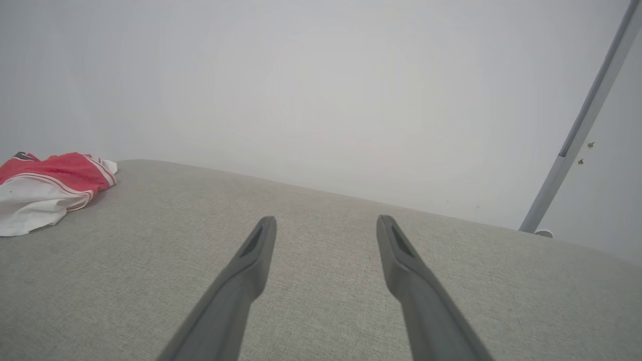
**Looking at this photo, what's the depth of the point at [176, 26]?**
roughly 23 in

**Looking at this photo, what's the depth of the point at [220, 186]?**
roughly 18 in

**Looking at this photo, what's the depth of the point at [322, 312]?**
roughly 9 in

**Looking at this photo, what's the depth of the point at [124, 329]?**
roughly 9 in

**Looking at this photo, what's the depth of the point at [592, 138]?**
roughly 19 in

